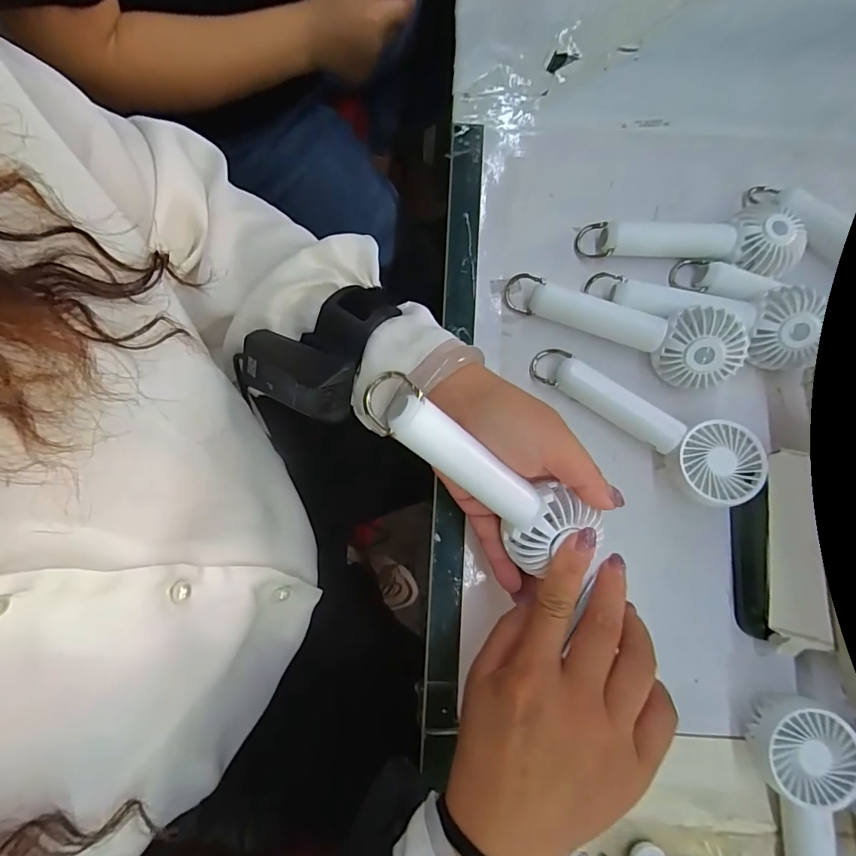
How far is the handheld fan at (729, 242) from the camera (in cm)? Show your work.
Opposite edges: (574, 242), (806, 242)
Physical size ≈ 17.8 cm
Size in pixels = 806 - 574 = 232 px
Focal length ≈ 460 px
Depth = focal length × physical size / size in pixels = 460 × 17.8 / 232 = 35.3 cm
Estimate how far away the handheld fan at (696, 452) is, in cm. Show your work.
Opposite edges: (529, 375), (767, 475)
Physical size ≈ 18.1 cm
Size in pixels = √((767 - 529)² + (475 - 375)²) = 258 px
Depth = focal length × physical size / size in pixels = 460 × 18.1 / 258 = 32.3 cm
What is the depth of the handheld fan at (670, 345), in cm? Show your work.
Opposite edges: (502, 301), (749, 346)
Physical size ≈ 17.8 cm
Size in pixels = √((749 - 502)² + (346 - 301)²) = 251 px
Depth = focal length × physical size / size in pixels = 460 × 17.8 / 251 = 32.6 cm
